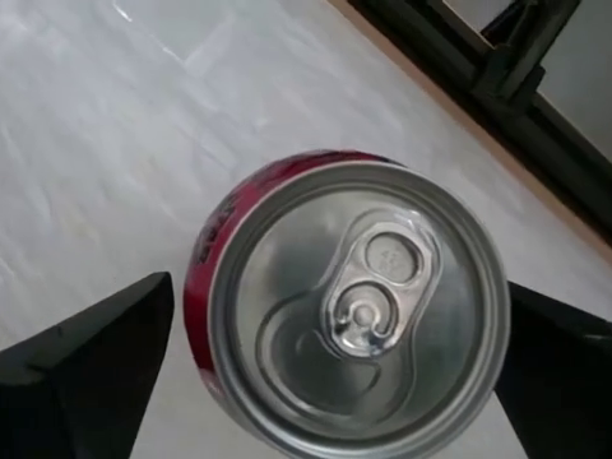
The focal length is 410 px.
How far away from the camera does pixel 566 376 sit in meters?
0.075

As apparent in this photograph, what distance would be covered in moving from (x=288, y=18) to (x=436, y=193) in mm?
162

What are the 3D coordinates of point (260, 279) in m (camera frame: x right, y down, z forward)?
(-0.008, 0.009, 0.074)

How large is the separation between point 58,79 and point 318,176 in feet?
0.561

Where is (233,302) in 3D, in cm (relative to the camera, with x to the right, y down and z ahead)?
(-1.3, 1.3, 7.3)

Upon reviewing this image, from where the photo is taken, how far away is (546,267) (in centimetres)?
21.9

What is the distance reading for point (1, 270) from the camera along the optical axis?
0.177m

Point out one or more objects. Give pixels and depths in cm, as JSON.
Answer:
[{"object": "red can", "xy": [349, 300], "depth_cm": 7.5}]

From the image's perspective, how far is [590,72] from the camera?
22.5 centimetres

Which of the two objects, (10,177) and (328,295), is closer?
(328,295)

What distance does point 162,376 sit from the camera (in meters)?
0.186

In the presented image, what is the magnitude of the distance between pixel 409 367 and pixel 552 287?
177mm

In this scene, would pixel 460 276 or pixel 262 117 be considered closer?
pixel 460 276

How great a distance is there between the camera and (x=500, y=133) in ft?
0.713

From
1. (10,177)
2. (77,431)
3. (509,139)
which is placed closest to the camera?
(77,431)

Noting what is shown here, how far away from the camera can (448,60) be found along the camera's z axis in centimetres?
20.5

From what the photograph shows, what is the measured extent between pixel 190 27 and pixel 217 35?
13mm

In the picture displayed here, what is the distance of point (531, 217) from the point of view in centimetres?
22.0
